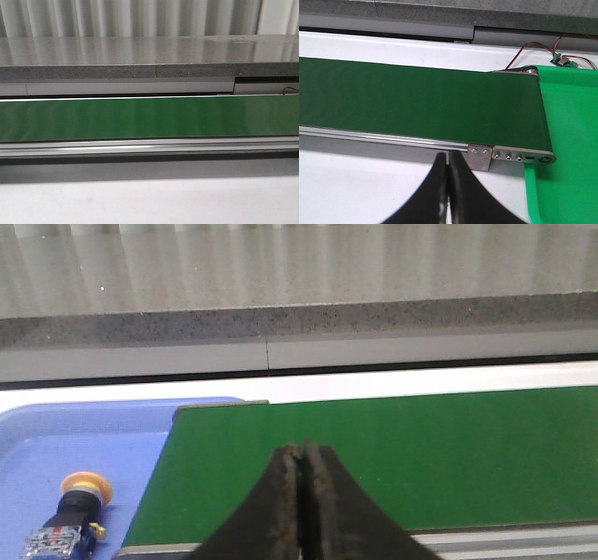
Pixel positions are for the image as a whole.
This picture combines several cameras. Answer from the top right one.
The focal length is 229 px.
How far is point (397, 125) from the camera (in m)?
0.323
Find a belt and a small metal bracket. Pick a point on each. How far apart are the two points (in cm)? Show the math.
Belt: at (421, 105), depth ~ 34.8 cm
Small metal bracket: at (481, 158), depth ~ 32.2 cm
Gap across the image ~ 11.4 cm
Depth gap = 34.8 - 32.2 = 2.6 cm
Straight-line distance = sqrt(gap across the image**2 + depth gap**2) = sqrt(11.4**2 + 2.6**2) = 11.7 cm
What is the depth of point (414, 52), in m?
0.546
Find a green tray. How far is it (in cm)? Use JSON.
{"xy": [570, 140], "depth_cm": 38.1}
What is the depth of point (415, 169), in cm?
35.5
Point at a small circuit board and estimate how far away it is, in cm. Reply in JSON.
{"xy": [563, 60], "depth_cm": 50.4}
